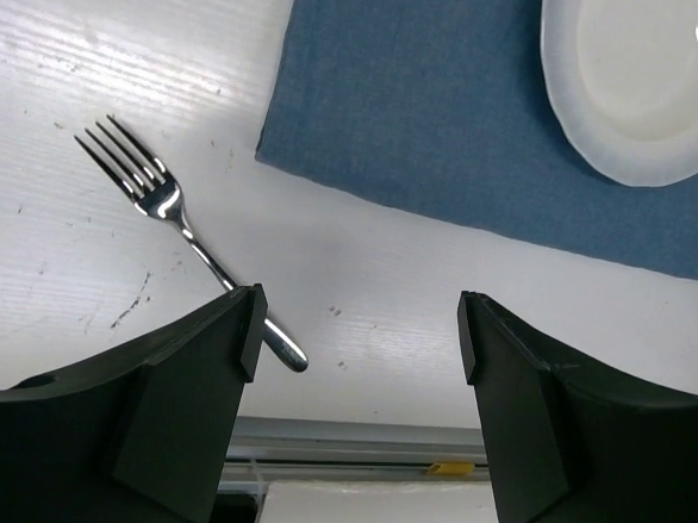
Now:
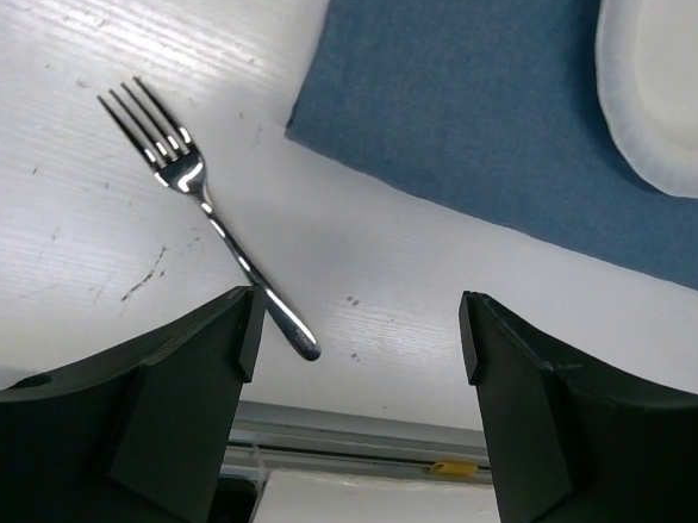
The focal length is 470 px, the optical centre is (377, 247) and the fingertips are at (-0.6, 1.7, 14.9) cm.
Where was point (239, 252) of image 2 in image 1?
[221, 273]
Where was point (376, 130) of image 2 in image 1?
[341, 147]
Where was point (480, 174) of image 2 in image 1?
[445, 180]
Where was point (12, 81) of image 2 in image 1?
out of view
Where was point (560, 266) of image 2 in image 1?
[532, 261]
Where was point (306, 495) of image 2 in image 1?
[306, 504]
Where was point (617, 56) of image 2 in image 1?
[562, 60]
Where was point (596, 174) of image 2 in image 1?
[557, 171]
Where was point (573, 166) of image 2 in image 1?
[534, 165]
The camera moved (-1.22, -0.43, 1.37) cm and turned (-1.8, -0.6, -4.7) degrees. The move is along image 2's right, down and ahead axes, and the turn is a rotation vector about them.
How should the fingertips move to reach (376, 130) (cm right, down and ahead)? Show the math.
Match in image 1: (341, 147)
Lens distortion: small
Corrected for the turn = (341, 147) rotated by (1.8, 0.6, 4.7) degrees = (355, 129)
Disparity in x = 355 − 376 = -21 px
Pixels from centre = 355 − 377 = -22 px
Depth = (focal length × move right − pixels from centre × move ahead) ÷ disparity = (470 × (-1.22) − (-22) × 1.37) ÷ (-21) = (-573.4 − (-30.14)) ÷ (-21) = -543.26 ÷ (-21) = 25.9 cm
Right of the camera = (x − centre x) × depth ÷ focal length = (376 − 377) × 25.9 ÷ 470 = -0.1 cm
Down from the camera = (y − centre y) × depth ÷ focal length = (130 − 247) × 25.9 ÷ 470 = -6.4 cm
Offset = (right, down, depth) − fingertips = (-0.1, -6.4, 25.9) − (-0.6, 1.7, 14.9) = (0.5, -8.1, 11.0) cm
Between the fingers? no
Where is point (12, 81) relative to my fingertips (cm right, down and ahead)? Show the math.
Match in image 1: out of view, so can't triangulate
Depth by eye ≈ 21.7 cm
Right of the camera ≈ -17.1 cm
Down from the camera ≈ -7.8 cm
Offset = (right, down, depth) − fingertips = (-17.1, -7.8, 21.7) − (-0.6, 1.7, 14.9) = (-16.5, -9.5, 6.8) cm
Between the fingers? no
